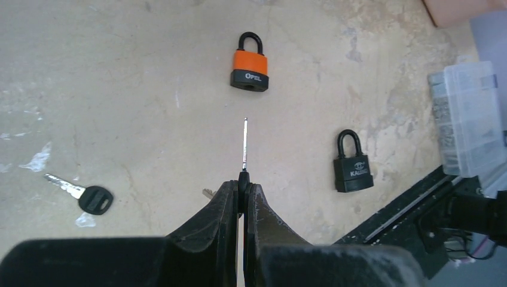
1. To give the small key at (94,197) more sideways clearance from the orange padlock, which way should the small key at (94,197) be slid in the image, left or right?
left
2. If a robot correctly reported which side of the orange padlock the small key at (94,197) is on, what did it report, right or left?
left
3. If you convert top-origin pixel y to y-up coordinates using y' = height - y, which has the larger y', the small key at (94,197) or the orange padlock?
the orange padlock
